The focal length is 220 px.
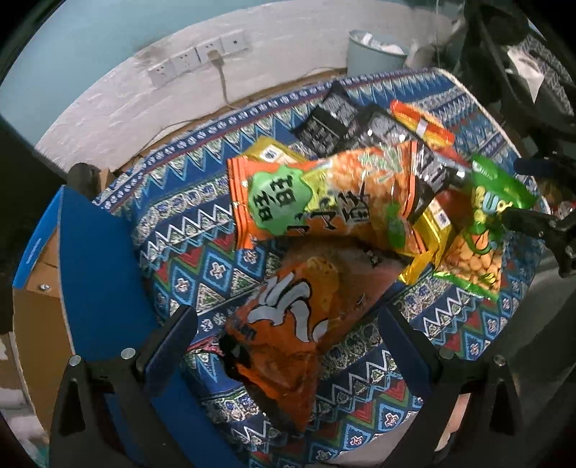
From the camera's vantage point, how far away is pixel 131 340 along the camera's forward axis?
132 millimetres

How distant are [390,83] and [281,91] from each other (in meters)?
0.67

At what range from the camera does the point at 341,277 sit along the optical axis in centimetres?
14.3

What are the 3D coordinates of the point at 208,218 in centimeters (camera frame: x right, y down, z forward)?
(-7.8, -2.5, 21.1)

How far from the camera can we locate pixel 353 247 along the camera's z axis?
0.475ft

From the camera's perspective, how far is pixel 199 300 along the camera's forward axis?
0.595 feet

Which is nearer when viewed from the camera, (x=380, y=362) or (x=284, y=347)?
(x=284, y=347)

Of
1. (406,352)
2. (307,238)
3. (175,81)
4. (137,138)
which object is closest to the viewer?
(406,352)

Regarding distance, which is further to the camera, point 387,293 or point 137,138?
point 137,138

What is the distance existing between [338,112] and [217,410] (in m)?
0.31

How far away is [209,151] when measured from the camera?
0.24 meters

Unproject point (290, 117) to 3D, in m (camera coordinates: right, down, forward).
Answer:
(0.005, -0.158, 0.247)

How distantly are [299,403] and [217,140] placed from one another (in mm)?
271

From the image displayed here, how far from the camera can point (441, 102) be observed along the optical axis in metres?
0.26

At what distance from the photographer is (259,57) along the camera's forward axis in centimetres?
58.1

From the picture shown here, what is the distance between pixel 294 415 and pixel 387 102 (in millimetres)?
386

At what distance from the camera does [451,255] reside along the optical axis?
16.9cm
